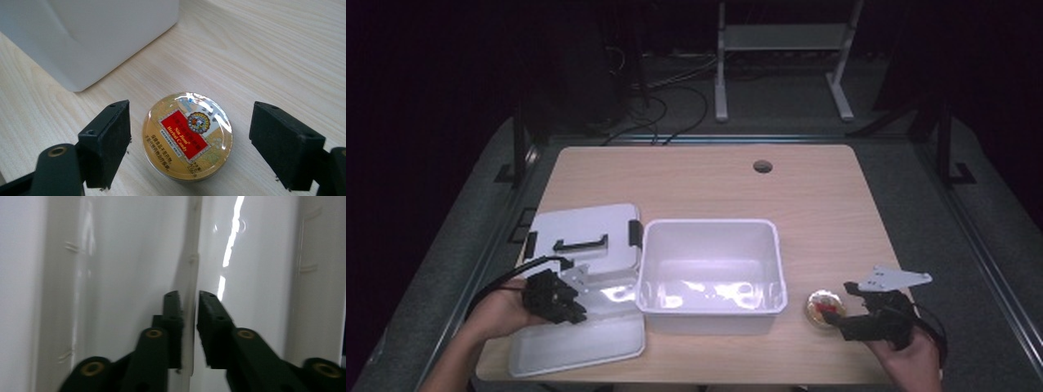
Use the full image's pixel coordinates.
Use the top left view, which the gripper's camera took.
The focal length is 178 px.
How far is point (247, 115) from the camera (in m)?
0.168
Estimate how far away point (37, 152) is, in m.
0.154
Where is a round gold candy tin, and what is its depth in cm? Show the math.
Location: (187, 135)
Endpoints: (143, 136), (232, 136)
Size in pixels = 232 - 143 = 89 px
True size ≈ 6.6 cm
Distance = focal length × true size / size in pixels = 178 × 6.6 / 89 = 13.2 cm
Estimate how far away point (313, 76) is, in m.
0.189
